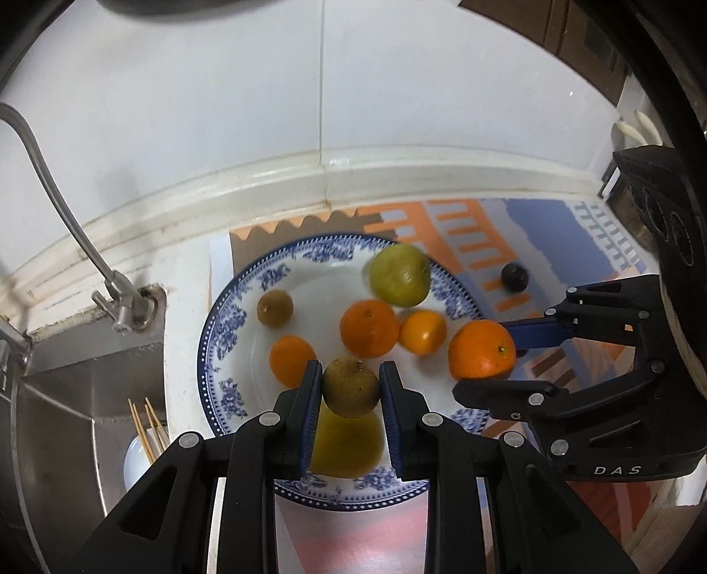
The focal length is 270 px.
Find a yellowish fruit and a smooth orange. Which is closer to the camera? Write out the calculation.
Yellowish fruit: at (347, 445), depth ≈ 11.8 cm
Smooth orange: at (369, 327), depth ≈ 17.2 cm
Comparison: 11.8 < 17.2
Answer: yellowish fruit
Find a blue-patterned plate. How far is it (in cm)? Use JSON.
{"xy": [322, 272], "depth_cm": 22.8}
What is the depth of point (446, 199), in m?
0.307
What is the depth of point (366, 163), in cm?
27.3
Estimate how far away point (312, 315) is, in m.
0.206
